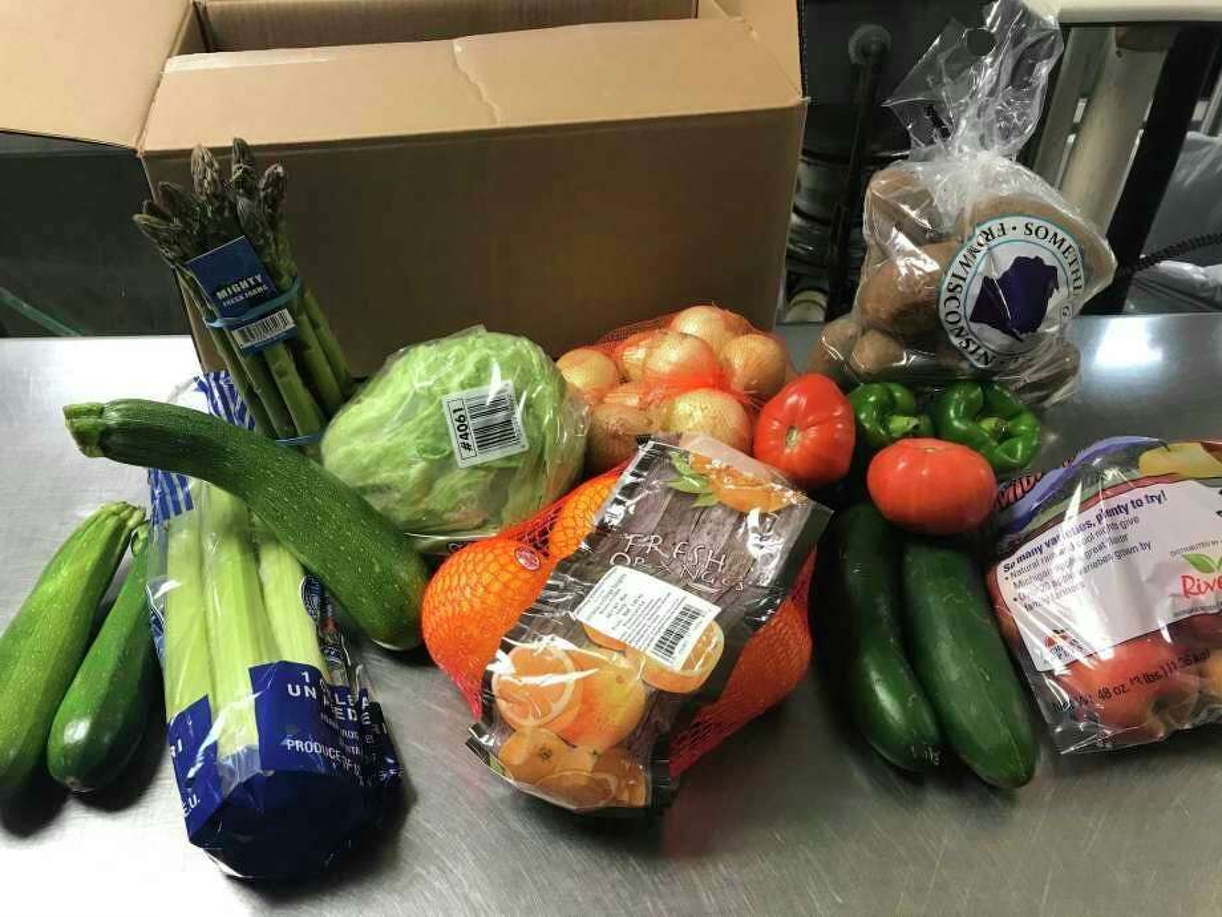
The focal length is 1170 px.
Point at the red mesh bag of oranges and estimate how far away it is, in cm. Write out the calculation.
Pixel: (631, 623)
Edges: (468, 743), (802, 496)
Size in the image = sqrt((802 - 468)^2 + (743 - 496)^2) = 415 px
True size ≈ 25.6 cm
Distance from the camera = focal length * true size / size in the image = 1170 * 25.6 / 415 = 72.2 cm
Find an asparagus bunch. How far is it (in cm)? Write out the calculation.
Pixel: (255, 215)
Edges: (191, 154), (319, 431)
Size in the image = sqrt((319 - 191)^2 + (431 - 154)^2) = 305 px
True size ≈ 21.0 cm
Distance from the camera = focal length * true size / size in the image = 1170 * 21.0 / 305 = 80.6 cm
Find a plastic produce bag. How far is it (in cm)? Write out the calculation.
Pixel: (257, 681)
Edges: (177, 394), (312, 872)
Size in the image = sqrt((312 - 177)^2 + (872 - 394)^2) = 497 px
True size ≈ 30.9 cm
Distance from the camera = focal length * true size / size in the image = 1170 * 30.9 / 497 = 72.7 cm
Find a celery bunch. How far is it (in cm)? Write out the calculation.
Pixel: (229, 613)
Edges: (223, 491), (234, 754)
Size in the image = sqrt((234 - 223)^2 + (754 - 491)^2) = 263 px
True size ≈ 17.5 cm
Distance from the camera = focal length * true size / size in the image = 1170 * 17.5 / 263 = 77.9 cm
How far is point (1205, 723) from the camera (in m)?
0.775
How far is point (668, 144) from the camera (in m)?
0.896
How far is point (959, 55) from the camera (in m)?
0.974
